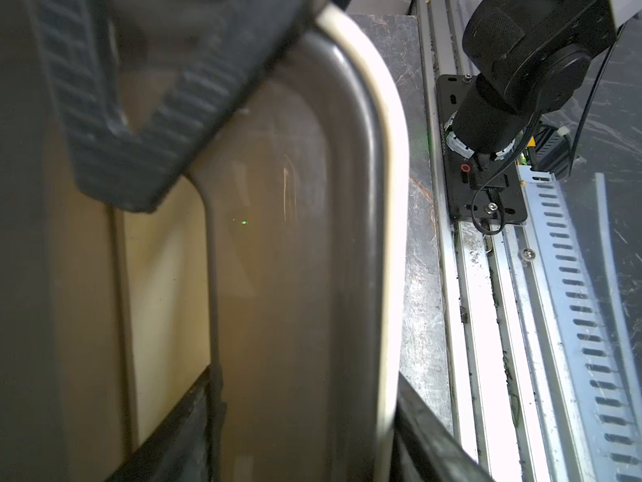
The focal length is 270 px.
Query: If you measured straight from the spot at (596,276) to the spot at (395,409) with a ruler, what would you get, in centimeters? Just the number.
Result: 31.9
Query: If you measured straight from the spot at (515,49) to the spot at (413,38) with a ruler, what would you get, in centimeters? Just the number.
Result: 27.2
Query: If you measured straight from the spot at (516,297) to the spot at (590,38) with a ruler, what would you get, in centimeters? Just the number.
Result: 19.2
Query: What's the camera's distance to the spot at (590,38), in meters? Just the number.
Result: 0.200
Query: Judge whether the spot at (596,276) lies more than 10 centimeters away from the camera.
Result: Yes.
